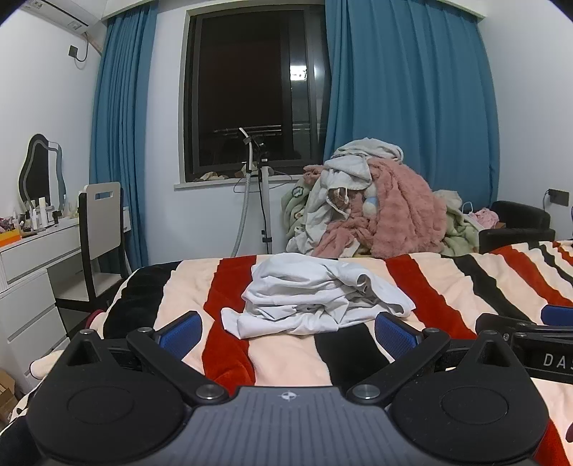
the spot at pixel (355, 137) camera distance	154.3 cm
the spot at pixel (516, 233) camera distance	98.7 cm
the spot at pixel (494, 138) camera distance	150.0 cm
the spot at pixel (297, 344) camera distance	36.9 cm
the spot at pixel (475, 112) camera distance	146.2 cm
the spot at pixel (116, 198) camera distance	115.7 cm
